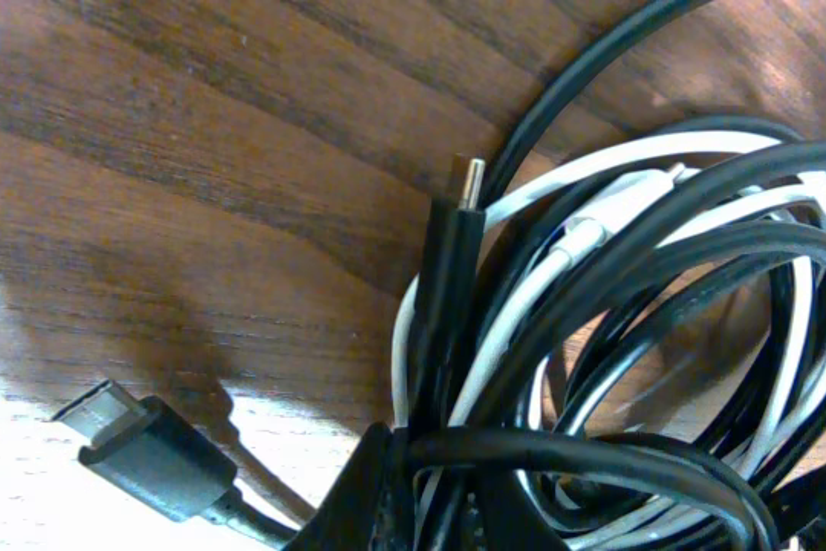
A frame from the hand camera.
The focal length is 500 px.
**How do I reposition the tool tip sideways and up or down so it's aimed at the black USB plug seen at (455, 227)?**
Right 0.5 centimetres, then up 4.6 centimetres

